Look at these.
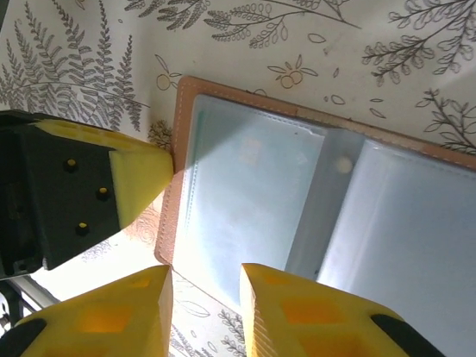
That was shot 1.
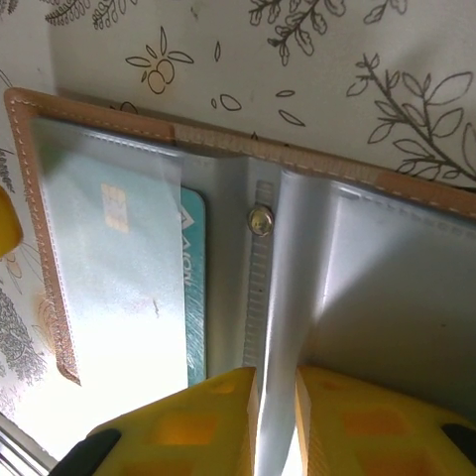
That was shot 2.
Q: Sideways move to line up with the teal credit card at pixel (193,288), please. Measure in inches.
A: 0.8 inches to the left
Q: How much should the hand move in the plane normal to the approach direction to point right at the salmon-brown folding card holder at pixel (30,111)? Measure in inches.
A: 2.7 inches to the left / 2.3 inches up
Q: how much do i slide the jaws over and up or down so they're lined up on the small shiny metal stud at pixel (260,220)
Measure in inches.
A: 0.2 inches to the left / 1.6 inches up
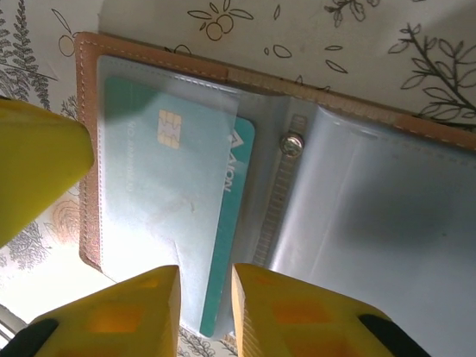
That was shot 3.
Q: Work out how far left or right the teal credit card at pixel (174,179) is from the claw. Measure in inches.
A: 0.4 inches to the left
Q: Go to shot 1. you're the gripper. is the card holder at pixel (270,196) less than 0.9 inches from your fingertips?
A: No
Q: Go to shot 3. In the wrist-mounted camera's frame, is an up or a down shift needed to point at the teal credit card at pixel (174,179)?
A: Up
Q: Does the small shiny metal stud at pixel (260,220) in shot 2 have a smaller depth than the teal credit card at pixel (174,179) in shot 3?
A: Yes
